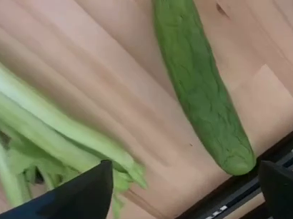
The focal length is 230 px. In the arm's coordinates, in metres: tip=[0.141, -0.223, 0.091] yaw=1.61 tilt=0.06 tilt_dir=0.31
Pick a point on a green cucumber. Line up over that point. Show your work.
Green cucumber: at (201, 85)
Where the gripper would land: (179, 104)
Offset right in the picture: about 0.014 m
Offset up in the picture: about 0.024 m
Picture right, in the arm's axes = (cos(yaw), sin(yaw)) = (cos(1.61), sin(1.61)) = (-0.039, 0.999)
Picture up, in the arm's axes = (-sin(yaw), cos(yaw)) = (-0.999, -0.039)
Move = offset right * picture right + offset up * picture up = 0.014 * (-0.039, 0.999) + 0.024 * (-0.999, -0.039) = (-0.025, 0.013) m
New position = tip + move = (0.141, -0.223) + (-0.025, 0.013) = (0.116, -0.210) m
Length of the move = sqrt((-0.025)^2 + 0.013^2) = 0.028 m
Lined up to begin with (within 0.02 m)? 0.028 >= 0.02, so no
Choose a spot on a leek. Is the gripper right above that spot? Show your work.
Leek: at (25, 122)
Where the gripper would land: (179, 104)
Offset right in the picture: about -0.114 m
Offset up in the picture: about -0.002 m
Picture right, in the arm's axes = (cos(yaw), sin(yaw)) = (cos(1.61), sin(1.61)) = (-0.039, 0.999)
Picture up, in the arm's axes = (-sin(yaw), cos(yaw)) = (-0.999, -0.039)
Move = offset right * picture right + offset up * picture up = -0.114 * (-0.039, 0.999) + (-0.002) * (-0.999, -0.039) = (0.006, -0.114) m
New position = tip + move = (0.141, -0.223) + (0.006, -0.114) = (0.147, -0.337) m
Length of the move = sqrt(0.006^2 + (-0.114)^2) = 0.114 m
Lined up (within 0.02 m)? 0.114 >= 0.02, so no
